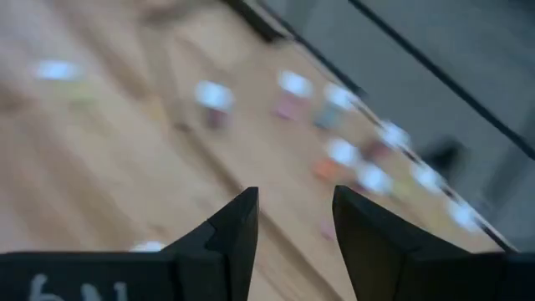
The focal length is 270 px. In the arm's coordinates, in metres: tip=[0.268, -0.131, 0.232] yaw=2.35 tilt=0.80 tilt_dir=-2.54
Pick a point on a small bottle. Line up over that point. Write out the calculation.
Small bottle: at (296, 86)
Spot straight below the gripper: (243, 249)
Offset right in the image ≈ 0.059 m
Offset up in the image ≈ 0.213 m
Image right, in the arm's axes = (cos(yaw), sin(yaw)) = (cos(2.35), sin(2.35)) = (-0.703, 0.711)
Image up, in the arm's axes = (-sin(yaw), cos(yaw)) = (-0.711, -0.703)
Move = offset right * image right + offset up * image up = 0.059 * (-0.703, 0.711) + 0.213 * (-0.711, -0.703) = (-0.193, -0.108) m
Target = tip + move = (0.268, -0.131) + (-0.193, -0.108) = (0.075, -0.239) m
Length of the move = sqrt((-0.193)^2 + (-0.108)^2) = 0.221 m
Already lined up (within 0.02 m)? 0.221 >= 0.02, so no
